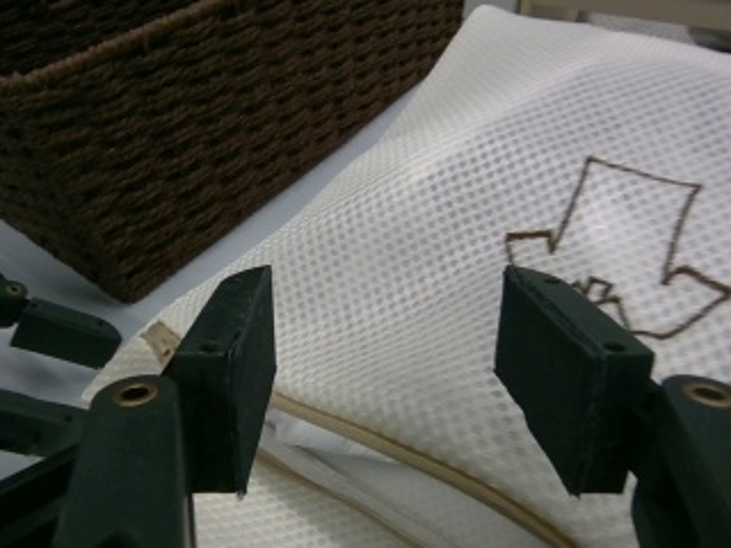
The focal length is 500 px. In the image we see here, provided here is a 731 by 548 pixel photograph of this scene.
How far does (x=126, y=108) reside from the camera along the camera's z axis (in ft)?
0.690

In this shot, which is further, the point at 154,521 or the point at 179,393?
the point at 179,393

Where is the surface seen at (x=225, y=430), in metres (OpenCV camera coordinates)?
(-0.020, 0.023, 0.071)

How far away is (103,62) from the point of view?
19.5 cm

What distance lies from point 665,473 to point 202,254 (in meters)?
0.254

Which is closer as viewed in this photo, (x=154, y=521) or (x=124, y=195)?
(x=154, y=521)

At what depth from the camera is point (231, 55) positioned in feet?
0.796

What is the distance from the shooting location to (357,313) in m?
0.191

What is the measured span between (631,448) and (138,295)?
0.241 metres

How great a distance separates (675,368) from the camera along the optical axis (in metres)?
0.145

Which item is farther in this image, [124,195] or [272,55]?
[272,55]

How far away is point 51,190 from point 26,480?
0.627 ft

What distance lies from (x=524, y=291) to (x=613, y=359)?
0.025 m

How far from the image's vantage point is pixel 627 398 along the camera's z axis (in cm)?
7.3

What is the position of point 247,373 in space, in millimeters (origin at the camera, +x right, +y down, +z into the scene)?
(-19, 16, 78)

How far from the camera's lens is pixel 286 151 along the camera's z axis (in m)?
0.302

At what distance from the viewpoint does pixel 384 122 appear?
0.371m
